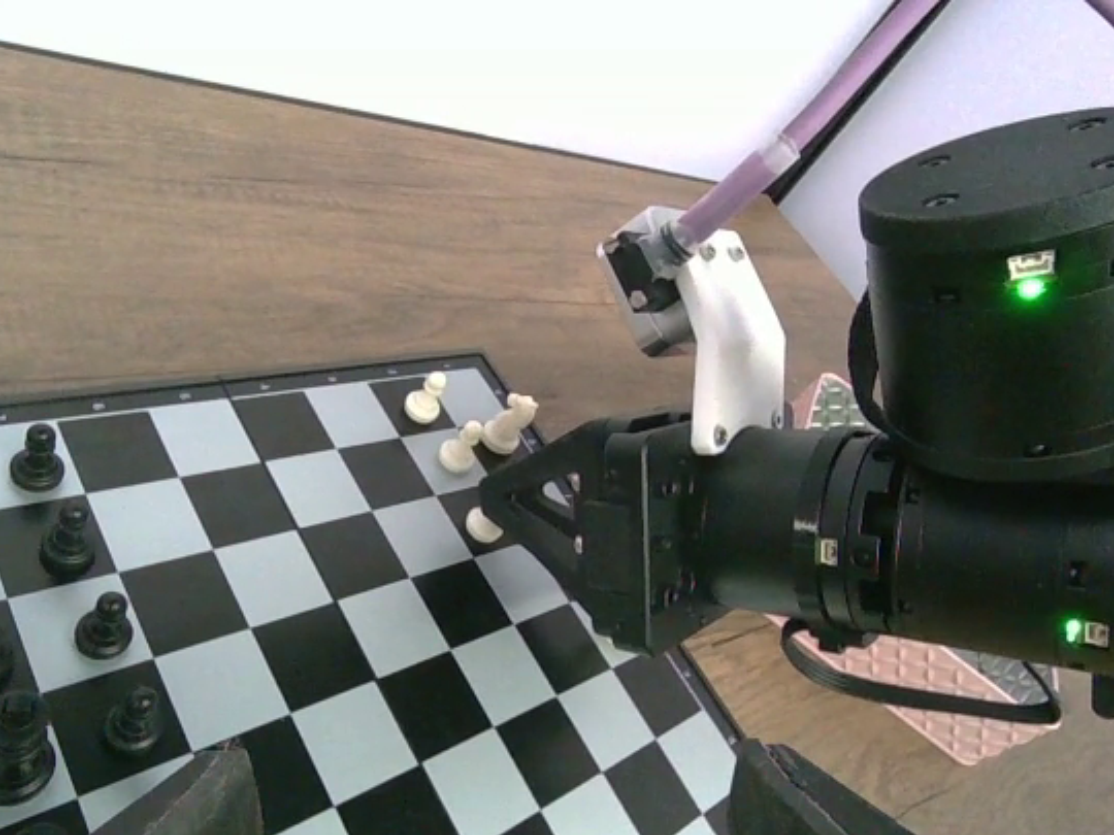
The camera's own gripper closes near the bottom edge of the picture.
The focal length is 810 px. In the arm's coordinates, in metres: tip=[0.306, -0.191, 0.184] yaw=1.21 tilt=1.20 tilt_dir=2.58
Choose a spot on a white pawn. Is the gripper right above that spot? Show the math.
White pawn: pixel (421, 403)
Where the gripper would land: below the image
Gap right in the image ≈ 0.036 m
Gap up in the image ≈ 0.231 m
Image right, in the arm's axes = (cos(yaw), sin(yaw)) = (cos(1.21), sin(1.21)) = (0.353, 0.936)
Image up, in the arm's axes = (-sin(yaw), cos(yaw)) = (-0.936, 0.353)
Move = gap right · image right + gap up · image up = 0.036 · (0.353, 0.936) + 0.231 · (-0.936, 0.353) = (-0.204, 0.115) m
Target = tip + move = (0.306, -0.191) + (-0.204, 0.115) = (0.102, -0.076) m
Distance to move = √((-0.204)² + 0.115²) = 0.234 m
Lined up (within 0.02 m)? 0.234 ≥ 0.02, so no
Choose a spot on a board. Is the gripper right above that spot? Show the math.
Board: pixel (494, 788)
Where the gripper would land: below the image
Gap right in the image ≈ 0.076 m
Gap up in the image ≈ 0.070 m
Image right, in the arm's axes = (cos(yaw), sin(yaw)) = (cos(1.21), sin(1.21)) = (0.353, 0.936)
Image up, in the arm's axes = (-sin(yaw), cos(yaw)) = (-0.936, 0.353)
Move = gap right · image right + gap up · image up = 0.076 · (0.353, 0.936) + 0.070 · (-0.936, 0.353) = (-0.039, 0.096) m
Target = tip + move = (0.306, -0.191) + (-0.039, 0.096) = (0.267, -0.095) m
Distance to move = √((-0.039)² + 0.096²) = 0.104 m
Lined up (within 0.02 m)? 0.104 ≥ 0.02, so no
